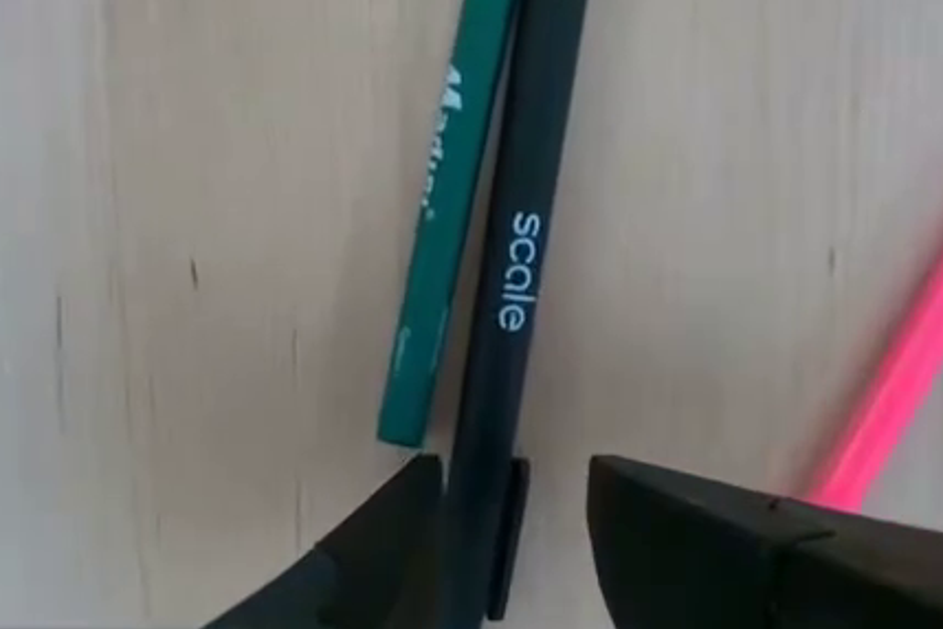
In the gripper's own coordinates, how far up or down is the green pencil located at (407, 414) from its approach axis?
Up 1.0 cm

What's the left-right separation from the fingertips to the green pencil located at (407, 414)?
Left 1.6 cm

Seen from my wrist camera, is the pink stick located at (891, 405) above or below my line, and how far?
Up 1.0 cm

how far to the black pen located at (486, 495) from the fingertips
~0.7 cm

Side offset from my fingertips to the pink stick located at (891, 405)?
Right 6.5 cm

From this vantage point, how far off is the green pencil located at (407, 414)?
~11.4 cm

